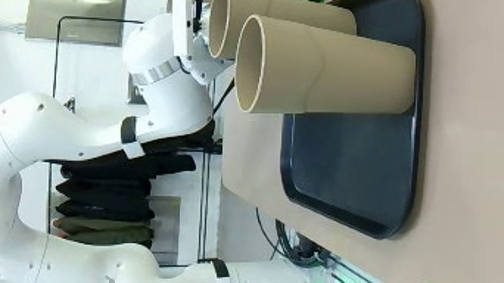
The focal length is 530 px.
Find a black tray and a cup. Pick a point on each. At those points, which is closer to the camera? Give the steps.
Black tray: at (348, 164), depth: about 61.4 cm
Cup: at (296, 68), depth: about 43.2 cm
Compare the depths: 43.2 < 61.4
Closer: cup
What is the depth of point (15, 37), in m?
3.96
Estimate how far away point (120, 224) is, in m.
3.86
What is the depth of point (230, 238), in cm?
412.6
